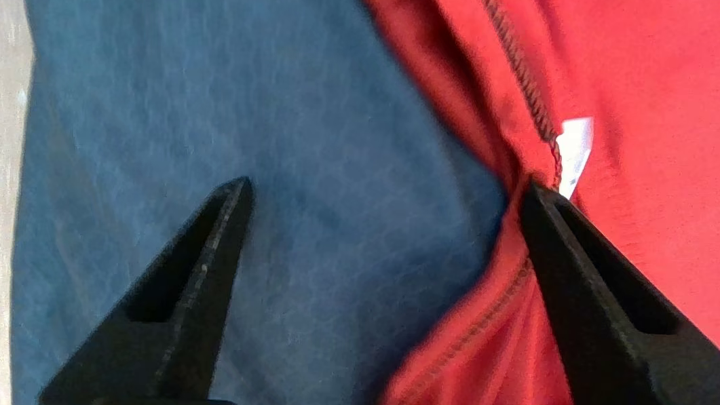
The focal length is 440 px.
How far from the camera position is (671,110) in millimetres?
142

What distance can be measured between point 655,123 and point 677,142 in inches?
0.45

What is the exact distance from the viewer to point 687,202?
0.15 metres

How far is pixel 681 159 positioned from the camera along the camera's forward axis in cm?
14.5

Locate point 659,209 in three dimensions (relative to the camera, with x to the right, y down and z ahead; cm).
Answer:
(9.9, 0.2, 14.6)

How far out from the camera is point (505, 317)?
131 millimetres

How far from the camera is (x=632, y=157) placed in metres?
0.14

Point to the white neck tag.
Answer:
[575, 153]

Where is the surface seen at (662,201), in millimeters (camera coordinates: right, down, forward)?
(100, 0, 146)

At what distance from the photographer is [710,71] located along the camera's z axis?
0.14 meters

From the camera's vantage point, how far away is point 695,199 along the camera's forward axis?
149mm

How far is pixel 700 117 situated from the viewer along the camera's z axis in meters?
0.14
